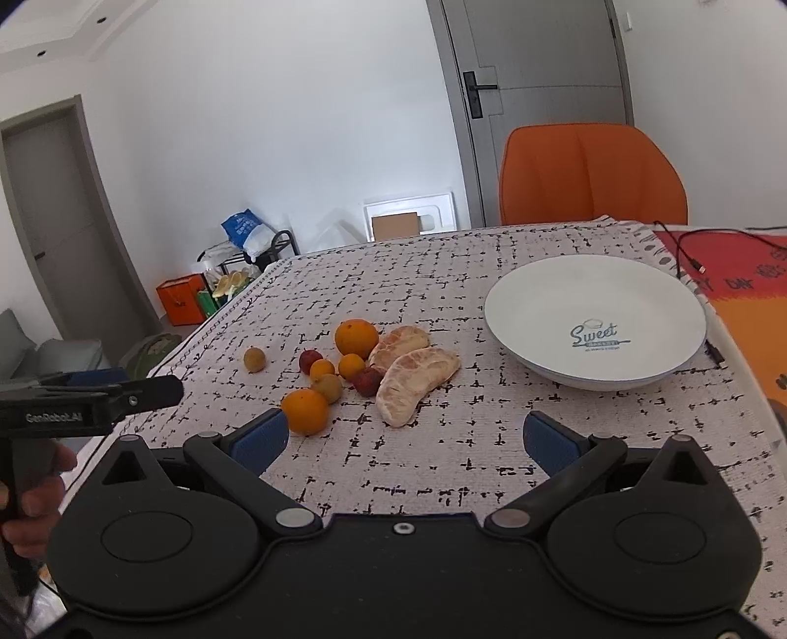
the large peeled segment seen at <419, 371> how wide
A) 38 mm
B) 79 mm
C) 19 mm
A)
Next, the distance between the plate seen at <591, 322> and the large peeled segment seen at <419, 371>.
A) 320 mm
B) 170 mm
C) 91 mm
B)
